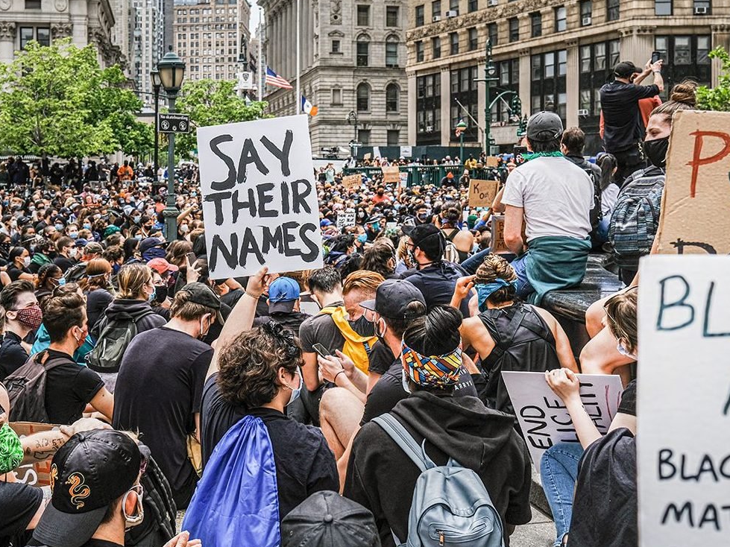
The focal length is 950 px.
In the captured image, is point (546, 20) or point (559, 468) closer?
point (559, 468)

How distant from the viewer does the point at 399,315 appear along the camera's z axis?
4.91 m

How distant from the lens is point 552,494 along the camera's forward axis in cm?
507

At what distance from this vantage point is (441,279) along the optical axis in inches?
294

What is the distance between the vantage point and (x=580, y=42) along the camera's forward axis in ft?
215

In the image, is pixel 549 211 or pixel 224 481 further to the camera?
pixel 549 211

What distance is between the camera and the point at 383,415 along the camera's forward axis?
3.97 m

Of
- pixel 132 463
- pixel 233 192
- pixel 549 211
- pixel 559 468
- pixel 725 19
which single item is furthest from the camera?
pixel 725 19

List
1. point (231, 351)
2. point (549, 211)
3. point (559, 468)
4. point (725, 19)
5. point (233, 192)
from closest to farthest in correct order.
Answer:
1. point (231, 351)
2. point (559, 468)
3. point (233, 192)
4. point (549, 211)
5. point (725, 19)

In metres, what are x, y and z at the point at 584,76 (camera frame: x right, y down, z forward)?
(15.04, -13.53, 65.51)

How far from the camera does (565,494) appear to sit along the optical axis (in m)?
5.05

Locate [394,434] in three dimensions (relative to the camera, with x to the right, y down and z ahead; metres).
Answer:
(0.12, 0.66, 3.87)

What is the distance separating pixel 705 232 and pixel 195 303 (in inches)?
122

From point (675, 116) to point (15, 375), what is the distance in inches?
165

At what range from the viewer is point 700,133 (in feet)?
11.8

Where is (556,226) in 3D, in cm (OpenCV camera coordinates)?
(148, -36, 737)

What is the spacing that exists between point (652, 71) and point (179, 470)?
5.80m

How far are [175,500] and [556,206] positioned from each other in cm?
359

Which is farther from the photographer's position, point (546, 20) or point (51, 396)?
point (546, 20)

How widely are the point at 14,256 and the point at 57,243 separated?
0.88 m

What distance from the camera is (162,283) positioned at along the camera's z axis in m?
10.5

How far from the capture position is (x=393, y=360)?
17.2 feet

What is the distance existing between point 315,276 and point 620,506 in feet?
14.0
